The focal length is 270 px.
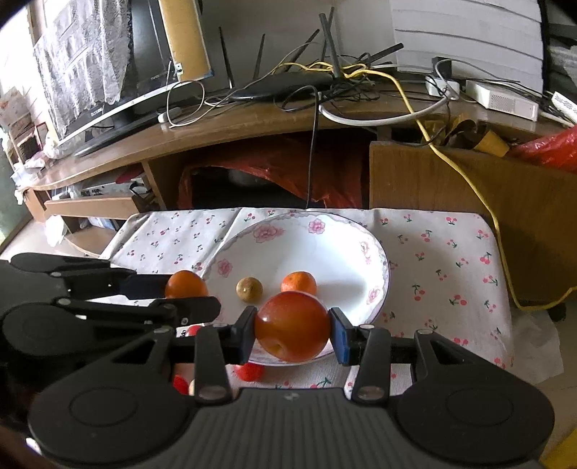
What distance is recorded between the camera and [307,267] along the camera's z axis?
0.282m

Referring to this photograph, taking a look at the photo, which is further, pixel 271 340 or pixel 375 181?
pixel 375 181

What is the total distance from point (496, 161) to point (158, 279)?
356mm

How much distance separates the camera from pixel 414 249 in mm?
272

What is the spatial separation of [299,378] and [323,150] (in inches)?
15.70

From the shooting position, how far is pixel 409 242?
27.9 centimetres

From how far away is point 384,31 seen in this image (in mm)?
451

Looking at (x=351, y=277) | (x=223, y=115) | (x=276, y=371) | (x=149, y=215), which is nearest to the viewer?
(x=276, y=371)

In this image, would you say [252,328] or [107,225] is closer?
[252,328]

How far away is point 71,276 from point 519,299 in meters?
0.529

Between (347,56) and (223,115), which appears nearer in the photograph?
(223,115)

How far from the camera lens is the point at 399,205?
0.319 m

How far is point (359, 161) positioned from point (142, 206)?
42.5 cm

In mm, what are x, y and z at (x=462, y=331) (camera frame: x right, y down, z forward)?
(149, 71, 192)

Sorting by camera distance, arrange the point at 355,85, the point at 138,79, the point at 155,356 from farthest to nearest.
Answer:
the point at 138,79 > the point at 355,85 > the point at 155,356

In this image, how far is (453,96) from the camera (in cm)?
31.5

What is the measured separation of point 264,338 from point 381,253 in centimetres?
15.2

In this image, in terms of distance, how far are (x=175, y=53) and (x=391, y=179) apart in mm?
538

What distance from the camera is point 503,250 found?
0.260 metres

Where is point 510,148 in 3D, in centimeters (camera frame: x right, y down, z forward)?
(24.8, -11.5, 21.2)

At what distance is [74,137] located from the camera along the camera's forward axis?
831 mm

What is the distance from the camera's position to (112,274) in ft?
0.518

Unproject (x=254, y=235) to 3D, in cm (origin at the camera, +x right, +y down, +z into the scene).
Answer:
(-4.2, -1.8, 30.6)
